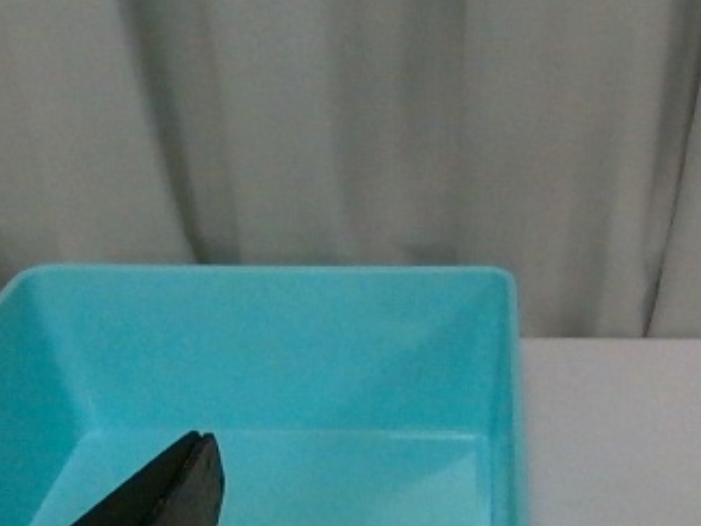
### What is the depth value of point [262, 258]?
0.514 meters

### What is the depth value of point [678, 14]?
0.421 meters

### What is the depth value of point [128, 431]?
0.484 meters

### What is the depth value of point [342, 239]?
0.496 meters

